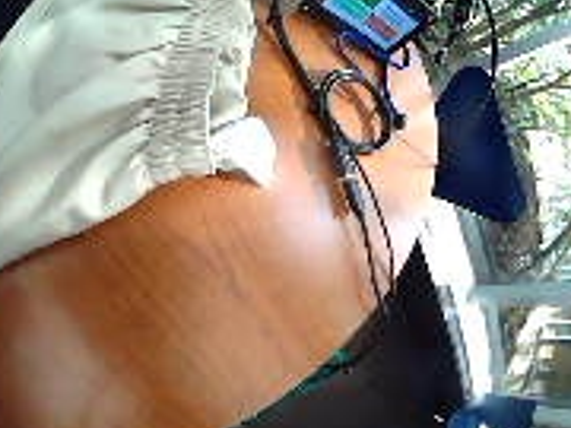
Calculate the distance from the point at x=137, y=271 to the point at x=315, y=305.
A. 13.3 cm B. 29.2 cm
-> A. 13.3 cm
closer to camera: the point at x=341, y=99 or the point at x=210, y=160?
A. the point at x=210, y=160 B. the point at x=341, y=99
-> A. the point at x=210, y=160
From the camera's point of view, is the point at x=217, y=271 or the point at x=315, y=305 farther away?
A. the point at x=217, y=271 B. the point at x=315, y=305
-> B. the point at x=315, y=305
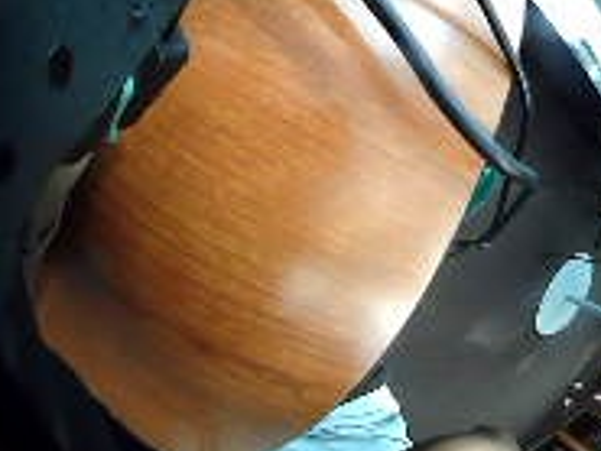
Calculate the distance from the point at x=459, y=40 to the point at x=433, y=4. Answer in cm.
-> 1.6 cm.
